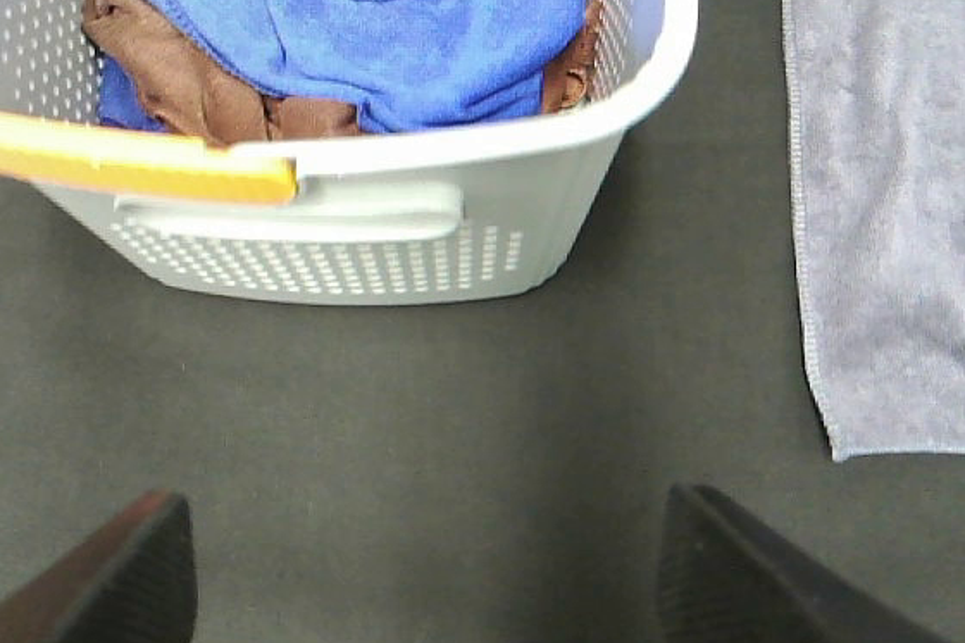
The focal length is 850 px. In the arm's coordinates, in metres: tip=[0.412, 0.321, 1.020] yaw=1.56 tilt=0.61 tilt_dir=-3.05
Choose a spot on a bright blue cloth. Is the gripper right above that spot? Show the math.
Bright blue cloth: pixel (421, 37)
Where the gripper would land: (452, 541)
Error right in the image ≈ -0.016 m
Error up in the image ≈ 0.234 m
Image right, in the arm's axes = (cos(yaw), sin(yaw)) = (cos(1.56), sin(1.56)) = (0.011, 1.000)
Image up, in the arm's axes = (-sin(yaw), cos(yaw)) = (-1.000, 0.011)
Move = error right × image right + error up × image up = -0.016 × (0.011, 1.000) + 0.234 × (-1.000, 0.011) = (-0.234, -0.013) m
New position = tip + move = (0.412, 0.321) + (-0.234, -0.013) = (0.178, 0.308) m
Length of the move = √((-0.234)² + (-0.013)²) = 0.234 m
Lined up (within 0.02 m)? 0.234 ≥ 0.02, so no
